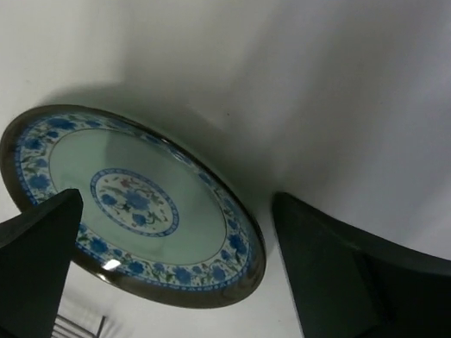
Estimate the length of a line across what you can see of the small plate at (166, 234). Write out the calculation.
Physical size ≈ 14.8 cm
Opposite edges: (5, 131), (258, 283)
Size in the image = √((258 - 5)² + (283 - 131)²) = 295 px
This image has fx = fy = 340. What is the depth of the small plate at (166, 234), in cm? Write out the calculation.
Depth = focal length × physical size / size in the image = 340 × 14.8 / 295 = 17.1 cm
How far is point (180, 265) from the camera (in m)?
0.199
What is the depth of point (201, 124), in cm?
13.7
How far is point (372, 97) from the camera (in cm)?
10.5
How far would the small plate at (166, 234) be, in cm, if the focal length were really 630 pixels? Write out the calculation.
Depth = focal length × physical size / size in the image = 630 × 14.8 / 295 = 31.6 cm
